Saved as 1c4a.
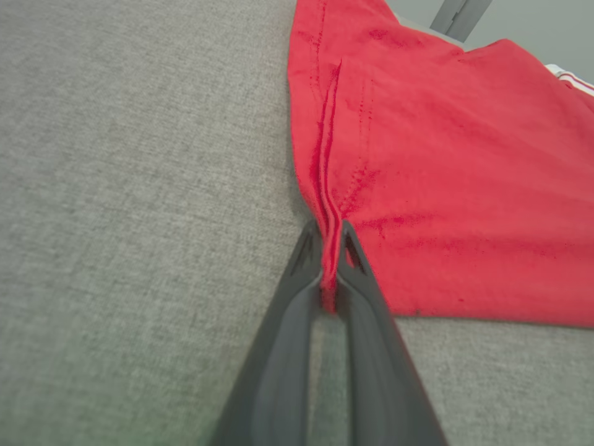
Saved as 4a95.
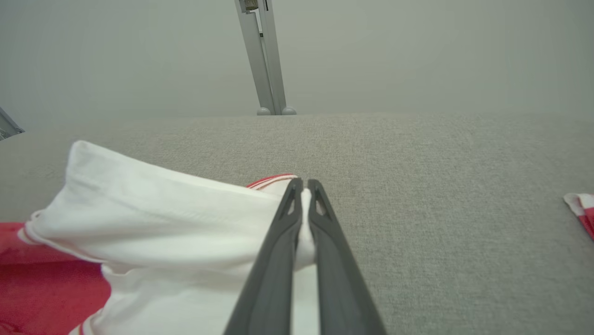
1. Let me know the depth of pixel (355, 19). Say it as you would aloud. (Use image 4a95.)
Four hundred eighty-four millimetres.
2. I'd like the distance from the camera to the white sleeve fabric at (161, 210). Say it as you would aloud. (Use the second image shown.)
One hundred four millimetres.
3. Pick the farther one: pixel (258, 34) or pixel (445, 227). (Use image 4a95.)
Pixel (258, 34).
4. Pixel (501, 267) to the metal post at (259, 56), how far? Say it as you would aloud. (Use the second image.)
Five hundred seventy-nine millimetres.
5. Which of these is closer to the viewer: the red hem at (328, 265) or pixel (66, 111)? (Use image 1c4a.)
The red hem at (328, 265).
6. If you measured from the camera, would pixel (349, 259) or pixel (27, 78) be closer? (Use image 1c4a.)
Pixel (349, 259).
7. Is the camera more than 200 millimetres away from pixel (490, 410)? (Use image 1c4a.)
No.
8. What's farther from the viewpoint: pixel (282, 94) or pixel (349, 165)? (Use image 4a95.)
Pixel (282, 94).
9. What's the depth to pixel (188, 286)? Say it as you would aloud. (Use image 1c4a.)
Eighty-eight millimetres.
